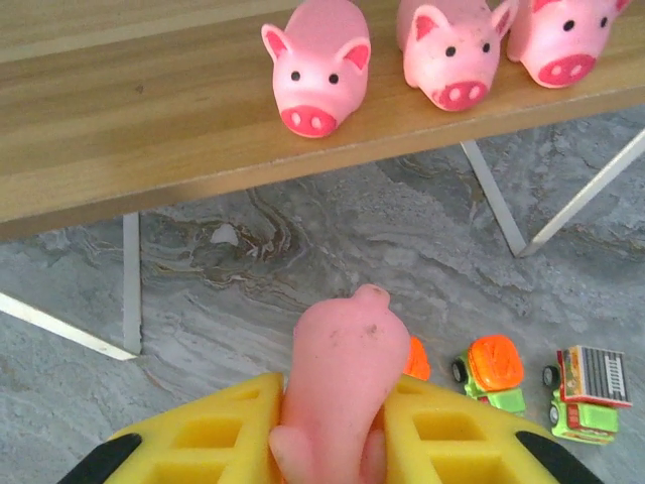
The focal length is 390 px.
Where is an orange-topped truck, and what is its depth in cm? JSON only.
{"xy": [489, 368], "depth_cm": 22.0}
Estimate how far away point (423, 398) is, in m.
0.075
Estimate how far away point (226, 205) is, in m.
0.314
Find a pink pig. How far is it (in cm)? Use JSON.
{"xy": [448, 39], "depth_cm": 12.0}
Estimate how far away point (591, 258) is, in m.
0.283
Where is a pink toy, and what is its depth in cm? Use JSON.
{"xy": [320, 52], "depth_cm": 11.7}
